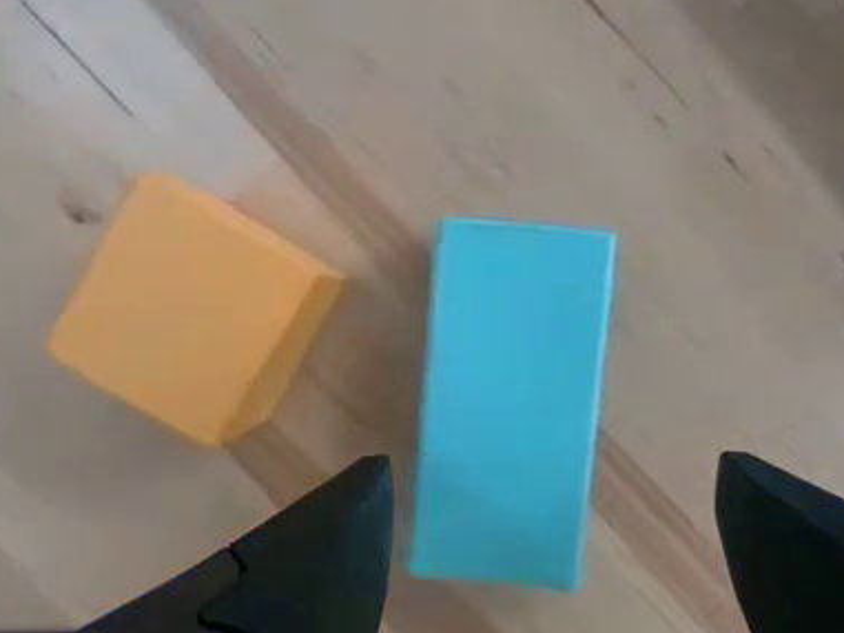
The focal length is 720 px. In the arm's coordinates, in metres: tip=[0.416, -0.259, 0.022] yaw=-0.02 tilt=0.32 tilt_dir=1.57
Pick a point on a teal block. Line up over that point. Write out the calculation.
Teal block: pixel (521, 273)
Spot straight below the gripper: (558, 473)
Offset right in the picture ~ -0.006 m
Offset up in the picture ~ 0.032 m
Picture right, in the arm's axes = (cos(yaw), sin(yaw)) = (cos(-0.02), sin(-0.02)) = (1.000, -0.020)
Picture up, in the arm's axes = (-sin(yaw), cos(yaw)) = (0.020, 1.000)
Move = offset right * picture right + offset up * picture up = -0.006 * (1.000, -0.020) + 0.032 * (0.020, 1.000) = (-0.005, 0.032) m
Target = tip + move = (0.416, -0.259) + (-0.005, 0.032) = (0.411, -0.227) m
Distance to move = sqrt((-0.005)**2 + 0.032**2) = 0.032 m
Lined up before the move (within 0.02 m)? 0.032 >= 0.02, so no
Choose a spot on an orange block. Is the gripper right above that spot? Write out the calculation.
Orange block: pixel (202, 302)
Spot straight below the gripper: (558, 473)
Offset right in the picture ~ -0.051 m
Offset up in the picture ~ 0.027 m
Picture right, in the arm's axes = (cos(yaw), sin(yaw)) = (cos(-0.02), sin(-0.02)) = (1.000, -0.020)
Picture up, in the arm's axes = (-sin(yaw), cos(yaw)) = (0.020, 1.000)
Move = offset right * picture right + offset up * picture up = -0.051 * (1.000, -0.020) + 0.027 * (0.020, 1.000) = (-0.050, 0.028) m
Target = tip + move = (0.416, -0.259) + (-0.050, 0.028) = (0.366, -0.231) m
Distance to move = sqrt((-0.050)**2 + 0.028**2) = 0.057 m
Lined up (within 0.02 m)? 0.057 >= 0.02, so no
